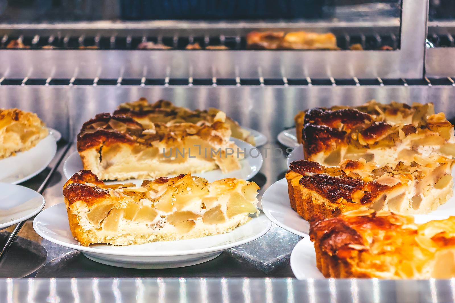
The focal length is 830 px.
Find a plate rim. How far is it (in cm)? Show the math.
Location: (151, 253)
Opposite edges: (34, 230), (267, 231)
Span in the image = √((267 − 34)² + (231 − 230)²) = 233 px
Actual span ≈ 17.5 cm
Depth = focal length × actual span / span in the image = 830 × 17.5 / 233 = 62.3 cm
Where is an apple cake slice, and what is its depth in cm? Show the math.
Location: (156, 208)
Opposite edges: (67, 211), (256, 204)
Span in the image = √((256 − 67)² + (211 − 204)²) = 189 px
Actual span ≈ 15.0 cm
Depth = focal length × actual span / span in the image = 830 × 15.0 / 189 = 65.9 cm
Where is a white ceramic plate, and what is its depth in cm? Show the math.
Location: (151, 250)
Opposite edges: (35, 230), (264, 234)
Span in the image = √((264 − 35)² + (234 − 230)²) = 229 px
Actual span ≈ 17.6 cm
Depth = focal length × actual span / span in the image = 830 × 17.6 / 229 = 63.8 cm
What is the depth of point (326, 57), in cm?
93.3
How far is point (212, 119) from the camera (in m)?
0.909
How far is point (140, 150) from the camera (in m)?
0.847
